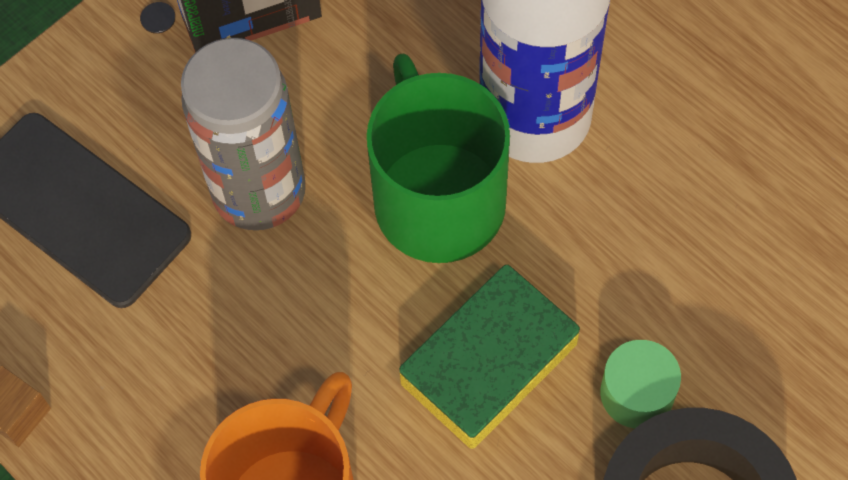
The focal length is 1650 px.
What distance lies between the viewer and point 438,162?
108.8 cm

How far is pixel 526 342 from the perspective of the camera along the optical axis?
1.01 meters

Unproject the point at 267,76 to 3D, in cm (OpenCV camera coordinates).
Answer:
(-9.0, -9.4, 95.1)

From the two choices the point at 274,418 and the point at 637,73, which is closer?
the point at 274,418

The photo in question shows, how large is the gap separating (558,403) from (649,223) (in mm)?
138

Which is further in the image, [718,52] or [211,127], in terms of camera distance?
[718,52]

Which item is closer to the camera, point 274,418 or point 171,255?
point 274,418

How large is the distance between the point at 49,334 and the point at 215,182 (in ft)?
0.49

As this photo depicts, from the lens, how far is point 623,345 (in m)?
1.00

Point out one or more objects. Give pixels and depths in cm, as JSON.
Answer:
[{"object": "mug", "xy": [438, 158], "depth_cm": 108.9}, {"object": "block", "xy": [19, 407], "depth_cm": 99.6}]

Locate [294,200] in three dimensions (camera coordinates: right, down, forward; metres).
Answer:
(-0.083, -0.025, 1.059)

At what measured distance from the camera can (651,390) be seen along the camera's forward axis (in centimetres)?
99.0

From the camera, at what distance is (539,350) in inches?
39.64

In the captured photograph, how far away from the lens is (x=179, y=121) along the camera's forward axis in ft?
3.64

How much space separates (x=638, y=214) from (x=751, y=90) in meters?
0.12

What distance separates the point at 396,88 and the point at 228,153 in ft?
0.37

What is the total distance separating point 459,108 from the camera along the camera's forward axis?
104.2 centimetres

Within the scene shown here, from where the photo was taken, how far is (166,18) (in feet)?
3.74
